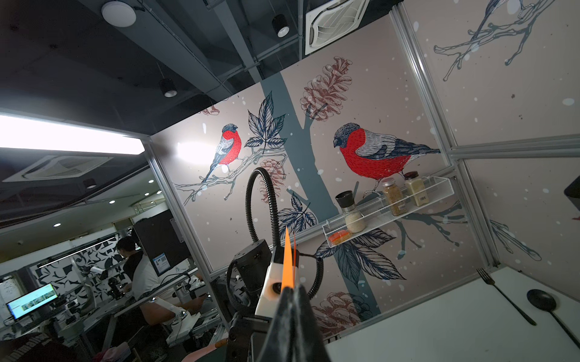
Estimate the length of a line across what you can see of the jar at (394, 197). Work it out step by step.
Physical size: about 12.4 cm
Edge pixels: (386, 178), (401, 214)
Size in pixels = sqrt((401 - 386)^2 + (214 - 178)^2) = 39 px
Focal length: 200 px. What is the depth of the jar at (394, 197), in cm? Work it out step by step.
Depth = focal length * physical size / size in pixels = 200 * 12.4 / 39 = 63.6 cm
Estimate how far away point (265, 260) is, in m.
0.307
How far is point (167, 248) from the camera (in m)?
0.893
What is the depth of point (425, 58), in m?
0.721
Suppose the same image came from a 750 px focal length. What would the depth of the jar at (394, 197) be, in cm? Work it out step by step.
Depth = focal length * physical size / size in pixels = 750 * 12.4 / 39 = 238.5 cm
